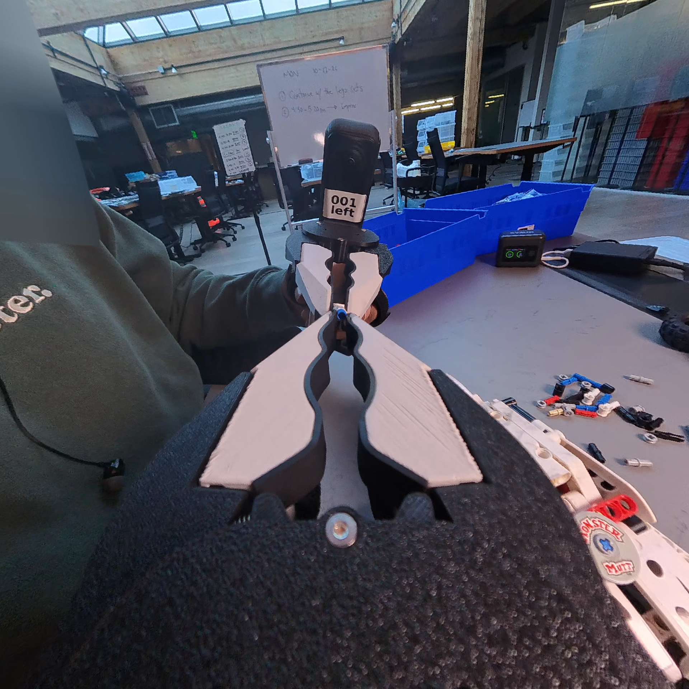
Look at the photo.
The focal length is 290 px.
Find the distance between the point at 107,5 and the camera. Use feet. approximately 12 ft
Find the distance between the point at 210,212 and the camera. Use feet. approximately 14 ft
Find the distance between the point at 627,17 and the camera. Use feet. approximately 11 ft
Find the distance between the point at 578,148 and the camera. Use feet. approximately 15 ft
